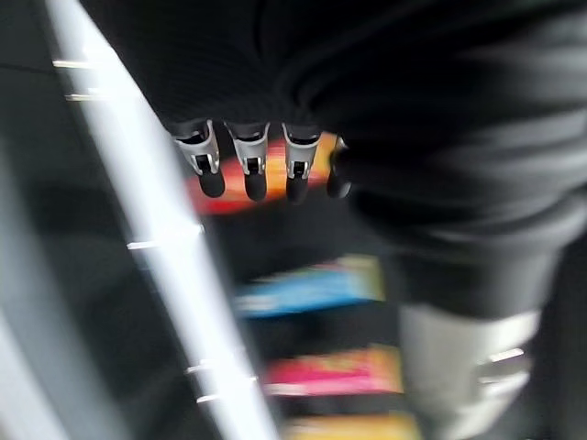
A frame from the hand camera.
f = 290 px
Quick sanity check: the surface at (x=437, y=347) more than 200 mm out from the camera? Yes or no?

no

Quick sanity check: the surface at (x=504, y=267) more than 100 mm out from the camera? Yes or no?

no

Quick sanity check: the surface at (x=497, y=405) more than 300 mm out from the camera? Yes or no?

no

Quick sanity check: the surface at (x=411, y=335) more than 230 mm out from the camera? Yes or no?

no

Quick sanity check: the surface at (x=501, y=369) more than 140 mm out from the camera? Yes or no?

no

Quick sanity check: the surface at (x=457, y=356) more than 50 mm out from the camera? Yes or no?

yes

